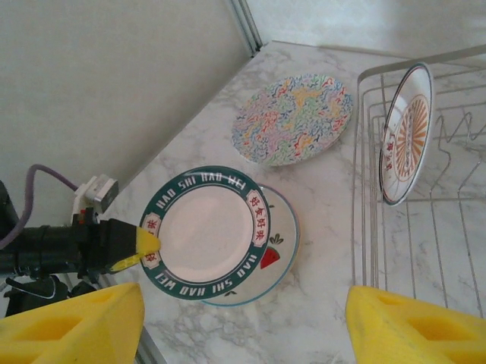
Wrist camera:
Question: how far ahead of the gripper tips is the dish rack at column 419, row 248 along its axis
Answer: about 25.6 cm

Question: You're trying to reach the dish rack at column 419, row 248. Move left or right?
Answer: right

